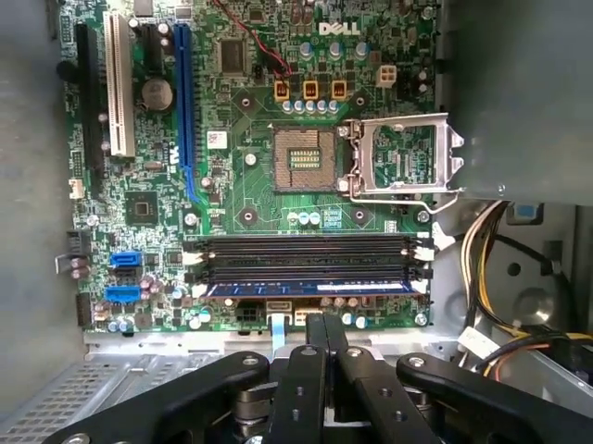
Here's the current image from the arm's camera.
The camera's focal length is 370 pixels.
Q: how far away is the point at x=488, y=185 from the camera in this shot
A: about 191 mm
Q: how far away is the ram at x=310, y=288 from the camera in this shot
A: about 231 mm
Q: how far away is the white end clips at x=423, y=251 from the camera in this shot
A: about 233 mm
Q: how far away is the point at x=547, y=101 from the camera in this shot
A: about 145 mm
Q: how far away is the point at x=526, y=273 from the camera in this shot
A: about 262 mm
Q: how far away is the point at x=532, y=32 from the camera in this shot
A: about 154 mm
